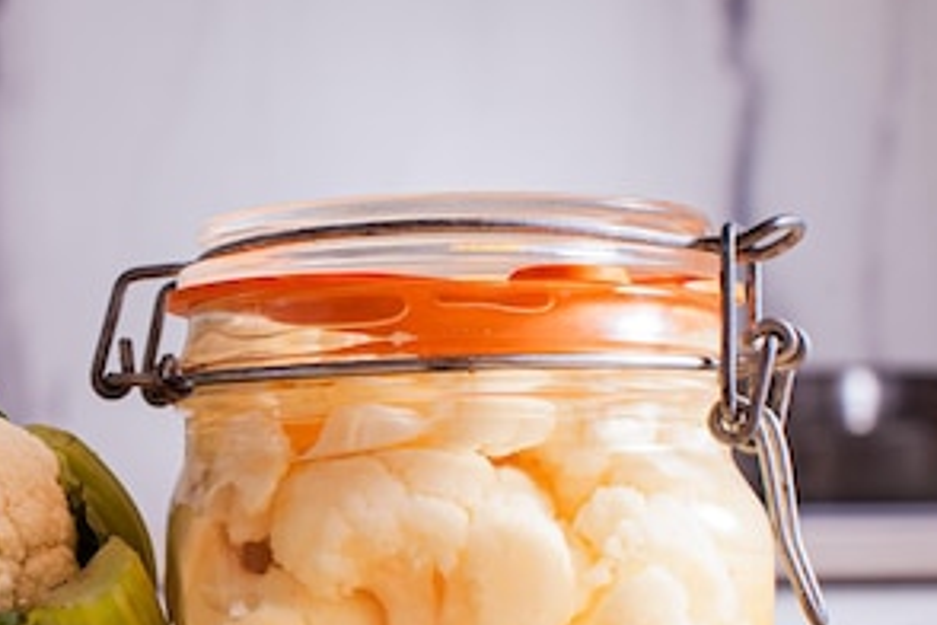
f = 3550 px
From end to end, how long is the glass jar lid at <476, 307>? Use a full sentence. The physical length of the glass jar lid at <476, 307> comes to roughly 12.6 cm.
